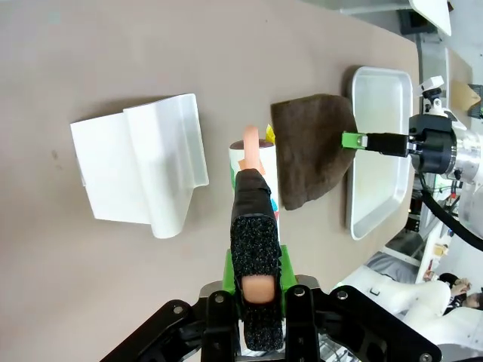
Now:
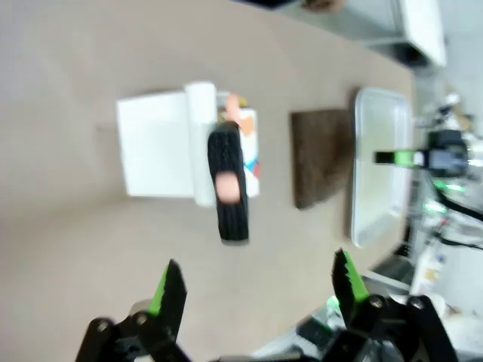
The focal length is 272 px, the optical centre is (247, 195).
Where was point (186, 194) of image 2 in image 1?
[142, 222]
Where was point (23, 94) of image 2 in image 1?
out of view
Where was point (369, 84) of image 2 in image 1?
[367, 62]
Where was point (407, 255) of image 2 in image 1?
[419, 230]
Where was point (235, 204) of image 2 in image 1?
moved
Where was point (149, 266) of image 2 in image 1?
[126, 284]
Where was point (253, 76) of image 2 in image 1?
[224, 70]
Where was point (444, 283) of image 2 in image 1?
[455, 257]
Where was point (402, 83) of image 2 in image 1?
[406, 58]
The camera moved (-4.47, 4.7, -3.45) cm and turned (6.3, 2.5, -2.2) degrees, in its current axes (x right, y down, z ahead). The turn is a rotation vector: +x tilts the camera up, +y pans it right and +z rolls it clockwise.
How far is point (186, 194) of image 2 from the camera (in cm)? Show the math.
In image 1: (142, 222)
Lens distortion: small
Without the rotation = (142, 222) rotated by (-6.3, -2.5, 2.2) degrees = (125, 249)
Parallax in x = 125 − 186 = -61 px
Pixels from centre = 125 − 247 = -122 px
Depth = (focal length × move right − pixels from centre × move ahead) / parallax = (272 × (-4.47) − (-122) × (-3.45)) / (-61) = (-1215.84 − 420.9) / (-61) = -1636.74 / (-61) = 26.8 cm
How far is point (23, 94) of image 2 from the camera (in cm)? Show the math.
In image 1: out of view, so can't triangulate
Depth ≈ 18.9 cm
